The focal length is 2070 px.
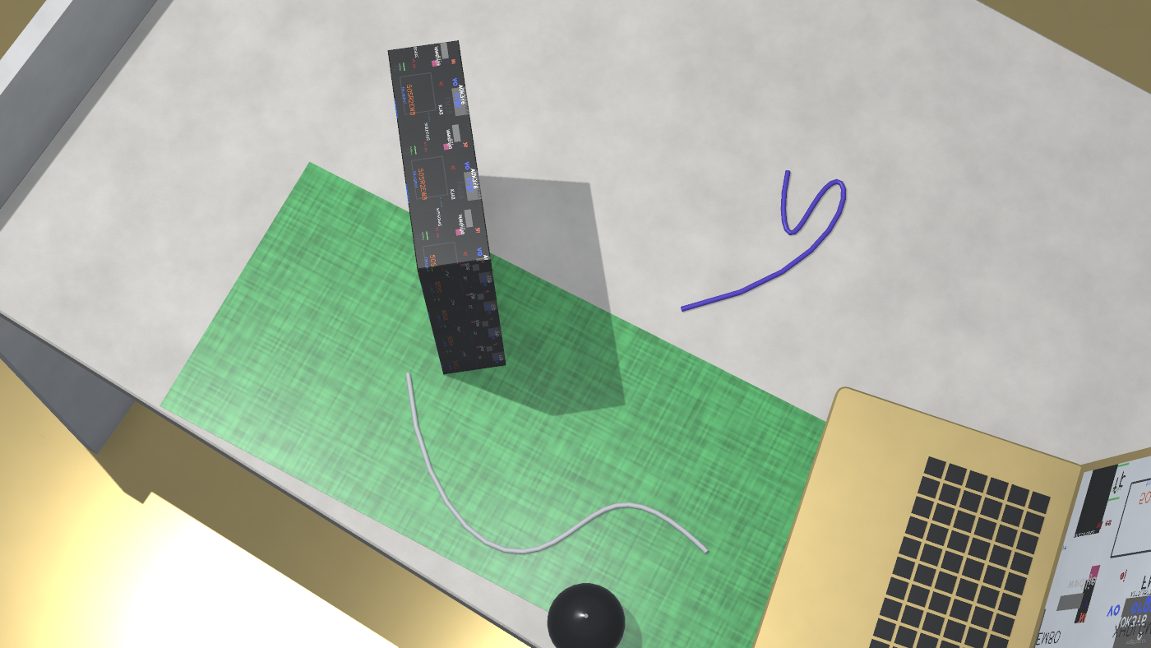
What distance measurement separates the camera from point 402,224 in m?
1.91

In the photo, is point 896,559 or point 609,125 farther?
point 609,125

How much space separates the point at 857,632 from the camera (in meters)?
1.78

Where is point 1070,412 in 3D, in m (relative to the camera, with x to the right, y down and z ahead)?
(0.443, 0.079, 1.851)

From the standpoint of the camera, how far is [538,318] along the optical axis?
1881 mm

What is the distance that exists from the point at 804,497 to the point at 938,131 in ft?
1.24

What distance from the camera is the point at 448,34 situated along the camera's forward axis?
1.97m

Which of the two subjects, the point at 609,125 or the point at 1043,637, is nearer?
the point at 1043,637

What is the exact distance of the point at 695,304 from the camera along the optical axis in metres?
1.88

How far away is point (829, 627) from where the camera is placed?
1.78m

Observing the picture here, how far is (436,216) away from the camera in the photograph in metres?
1.60

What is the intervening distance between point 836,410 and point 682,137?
0.980 ft

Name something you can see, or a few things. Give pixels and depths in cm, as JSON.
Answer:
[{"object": "ball", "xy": [586, 617], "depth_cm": 173.0}]

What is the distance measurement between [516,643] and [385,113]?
75.3 centimetres

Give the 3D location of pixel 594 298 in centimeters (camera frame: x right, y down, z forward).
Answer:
(1.8, -2.4, 188.7)

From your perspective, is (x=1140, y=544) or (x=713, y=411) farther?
(x=713, y=411)

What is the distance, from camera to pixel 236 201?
6.295 ft

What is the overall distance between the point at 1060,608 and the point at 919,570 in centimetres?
12.3
